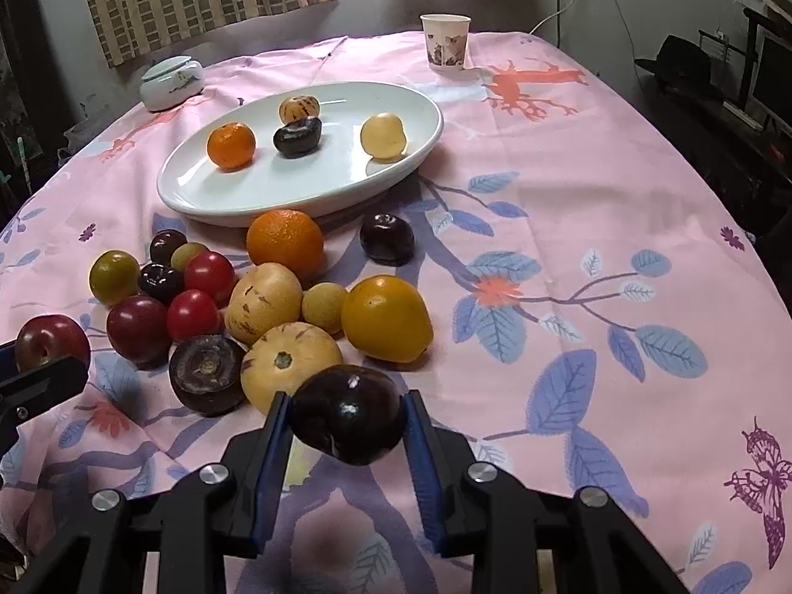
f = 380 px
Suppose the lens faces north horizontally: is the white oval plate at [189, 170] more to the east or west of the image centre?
west
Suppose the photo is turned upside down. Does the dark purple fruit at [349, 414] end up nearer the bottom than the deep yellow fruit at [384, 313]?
no
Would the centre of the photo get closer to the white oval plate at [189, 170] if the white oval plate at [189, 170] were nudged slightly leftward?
no
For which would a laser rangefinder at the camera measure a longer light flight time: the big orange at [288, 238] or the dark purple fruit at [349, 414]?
the big orange
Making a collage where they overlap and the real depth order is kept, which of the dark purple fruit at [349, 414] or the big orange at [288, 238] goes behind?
the big orange
